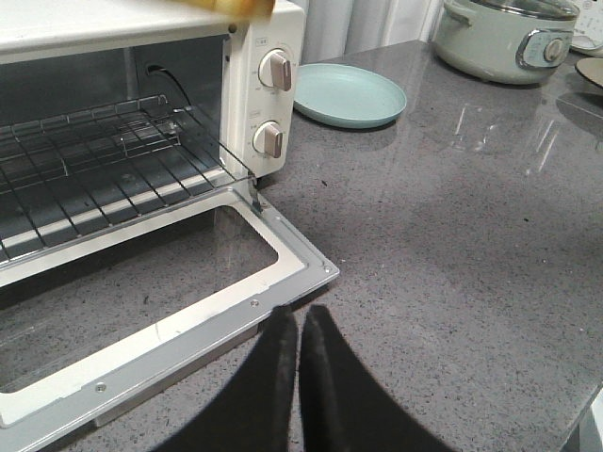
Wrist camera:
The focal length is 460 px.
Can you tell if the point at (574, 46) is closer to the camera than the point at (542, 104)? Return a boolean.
False

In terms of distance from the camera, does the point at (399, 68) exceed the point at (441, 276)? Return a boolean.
True

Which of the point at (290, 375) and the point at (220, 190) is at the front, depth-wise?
The point at (290, 375)

